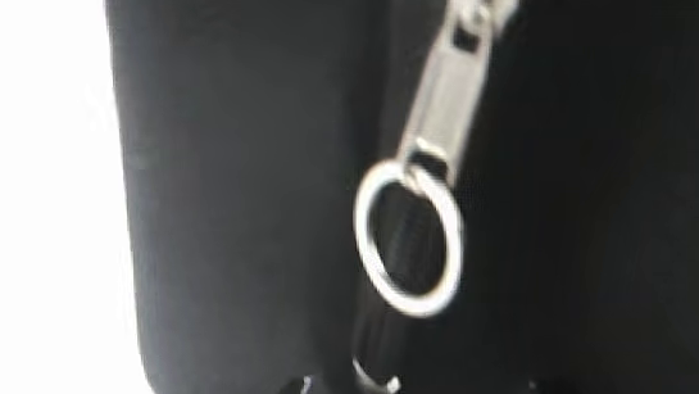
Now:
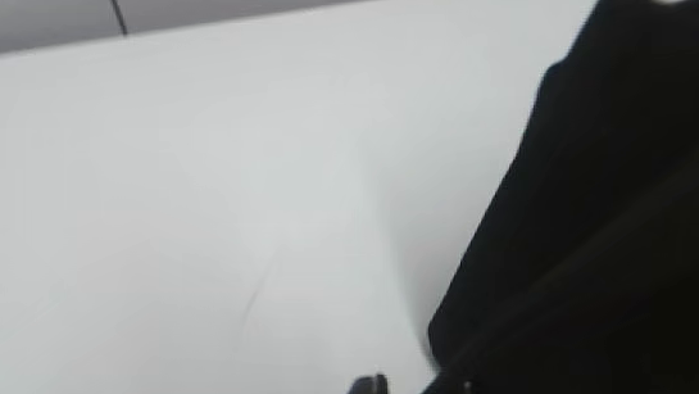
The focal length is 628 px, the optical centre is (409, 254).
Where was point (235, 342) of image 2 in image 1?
out of view
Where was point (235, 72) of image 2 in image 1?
out of view
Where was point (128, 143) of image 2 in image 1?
out of view
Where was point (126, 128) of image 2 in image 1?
out of view
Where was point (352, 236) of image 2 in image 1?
out of view
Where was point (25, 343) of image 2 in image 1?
out of view
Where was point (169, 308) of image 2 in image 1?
out of view
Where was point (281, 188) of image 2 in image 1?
out of view
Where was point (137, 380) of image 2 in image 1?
out of view
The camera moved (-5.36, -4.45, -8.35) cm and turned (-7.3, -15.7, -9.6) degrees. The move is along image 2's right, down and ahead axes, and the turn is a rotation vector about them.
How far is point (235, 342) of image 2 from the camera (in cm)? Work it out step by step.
Match in image 1: out of view, so can't triangulate
Depth ≈ 28.8 cm
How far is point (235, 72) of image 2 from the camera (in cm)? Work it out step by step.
Match in image 1: out of view, so can't triangulate
Depth ≈ 41.2 cm
